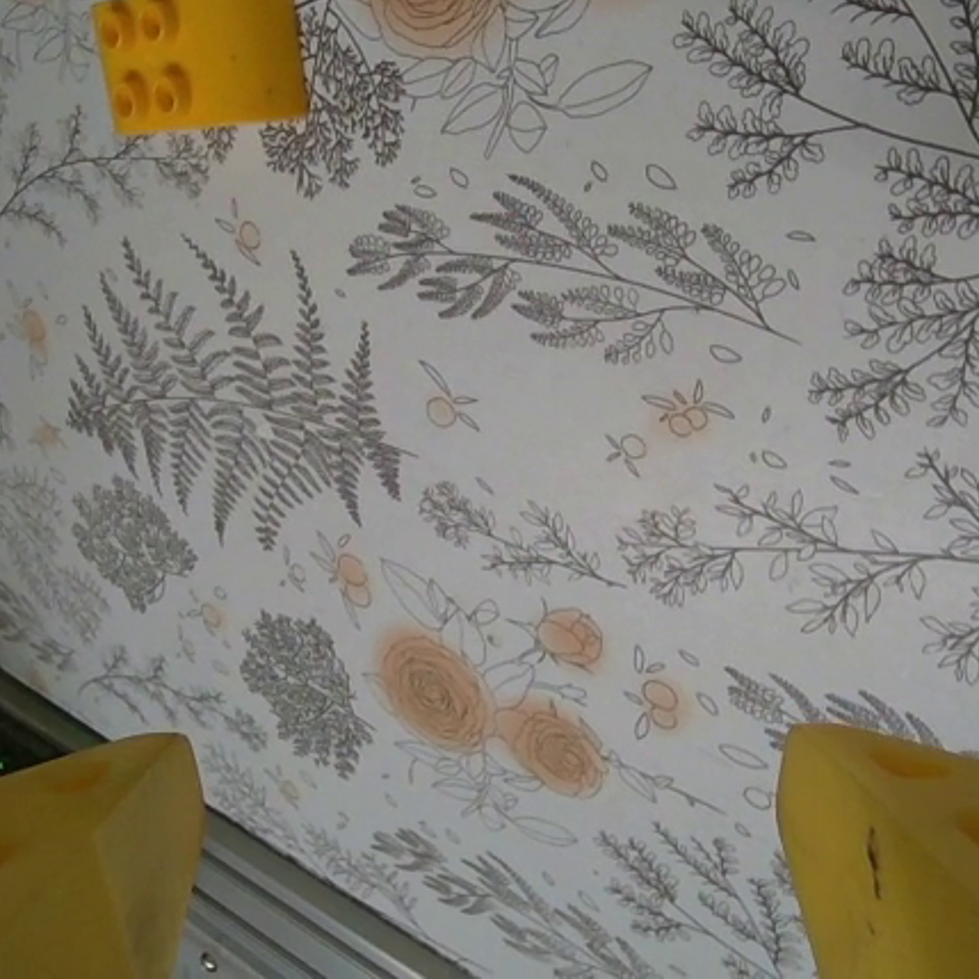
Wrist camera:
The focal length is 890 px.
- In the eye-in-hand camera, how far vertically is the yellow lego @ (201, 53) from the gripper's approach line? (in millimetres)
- Up by 64 millimeters
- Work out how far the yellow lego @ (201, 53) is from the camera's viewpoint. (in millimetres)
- ~205 millimeters
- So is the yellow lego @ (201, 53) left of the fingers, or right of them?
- Left
